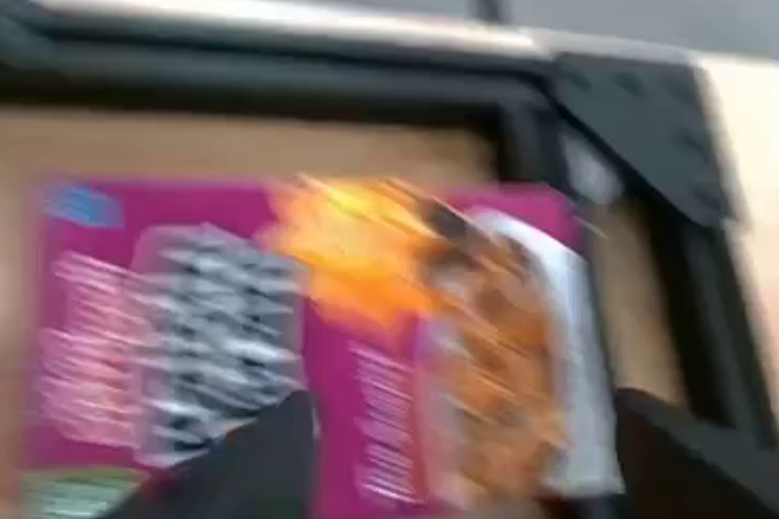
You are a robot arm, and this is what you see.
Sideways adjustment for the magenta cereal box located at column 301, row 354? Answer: 3.2 cm to the left
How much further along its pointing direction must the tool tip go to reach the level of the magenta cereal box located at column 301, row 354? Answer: approximately 3.0 cm
